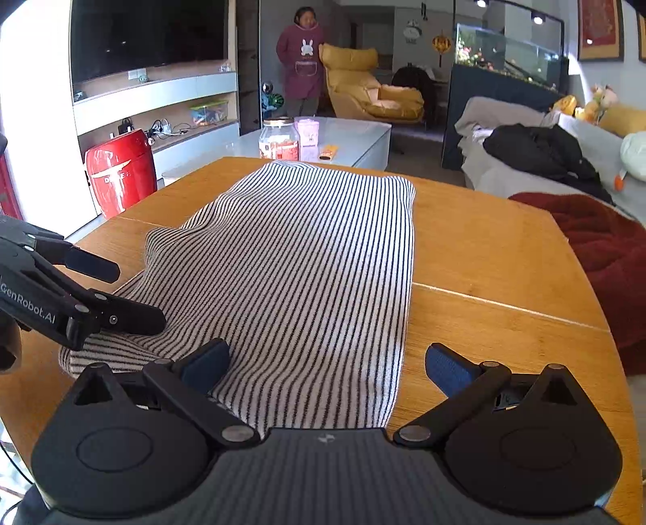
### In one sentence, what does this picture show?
Black robotic grippers reach over a wooden table with a striped cloth item on it, in a home where a person stands in the background near a yellow armchair.

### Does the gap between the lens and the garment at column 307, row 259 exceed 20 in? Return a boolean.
False

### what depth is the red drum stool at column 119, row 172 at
The z-distance from the camera to the red drum stool at column 119, row 172 is 30.1 in.

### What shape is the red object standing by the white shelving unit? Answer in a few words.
Roughly cylindrical, like a drum

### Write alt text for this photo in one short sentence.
Striped fabric lies on a wooden table in a living room, with black robot grippers in the foreground.

